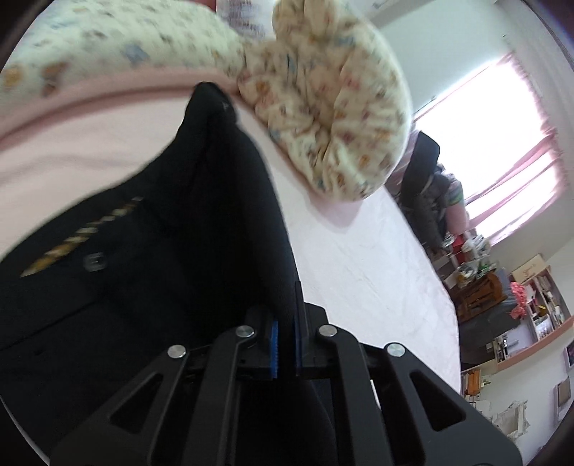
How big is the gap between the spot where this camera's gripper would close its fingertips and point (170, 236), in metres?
0.122

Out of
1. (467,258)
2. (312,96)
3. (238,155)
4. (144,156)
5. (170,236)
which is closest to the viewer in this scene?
(238,155)

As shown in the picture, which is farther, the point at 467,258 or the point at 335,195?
the point at 467,258

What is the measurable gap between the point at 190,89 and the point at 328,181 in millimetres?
327

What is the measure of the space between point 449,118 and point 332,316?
7.367 feet

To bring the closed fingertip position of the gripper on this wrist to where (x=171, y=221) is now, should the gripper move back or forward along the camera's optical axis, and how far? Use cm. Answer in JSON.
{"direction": "forward", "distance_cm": 5.0}

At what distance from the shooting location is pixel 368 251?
520mm

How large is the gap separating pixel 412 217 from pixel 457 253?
2.954ft

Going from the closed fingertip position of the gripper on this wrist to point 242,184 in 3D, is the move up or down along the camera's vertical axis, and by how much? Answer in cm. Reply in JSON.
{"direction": "up", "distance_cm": 6.5}

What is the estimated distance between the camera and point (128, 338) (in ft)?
0.410

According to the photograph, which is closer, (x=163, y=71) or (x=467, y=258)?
(x=163, y=71)

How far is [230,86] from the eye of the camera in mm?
389

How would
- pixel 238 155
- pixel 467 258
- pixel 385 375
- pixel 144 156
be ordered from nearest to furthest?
pixel 385 375, pixel 238 155, pixel 144 156, pixel 467 258

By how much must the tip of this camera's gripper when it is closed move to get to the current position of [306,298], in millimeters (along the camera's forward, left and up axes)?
(173, -28, -56)

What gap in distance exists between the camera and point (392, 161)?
0.393 metres

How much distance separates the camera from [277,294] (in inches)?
4.05

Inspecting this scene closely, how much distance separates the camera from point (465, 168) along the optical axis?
1.565m

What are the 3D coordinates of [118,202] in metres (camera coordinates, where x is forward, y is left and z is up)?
(0.157, 0.154, 0.029)

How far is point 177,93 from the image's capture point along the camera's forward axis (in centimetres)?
29.7

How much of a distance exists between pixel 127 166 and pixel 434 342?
3.179 ft

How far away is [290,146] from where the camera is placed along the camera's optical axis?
0.417m

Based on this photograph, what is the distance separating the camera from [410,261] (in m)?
0.754

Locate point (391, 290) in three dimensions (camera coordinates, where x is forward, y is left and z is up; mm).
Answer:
(520, -276, -146)

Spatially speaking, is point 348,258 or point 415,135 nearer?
point 348,258

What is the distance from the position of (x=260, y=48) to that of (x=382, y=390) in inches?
21.60

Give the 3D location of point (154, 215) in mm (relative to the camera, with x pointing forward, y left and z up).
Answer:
(175, 121, 17)

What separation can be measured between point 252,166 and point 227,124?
0.113ft
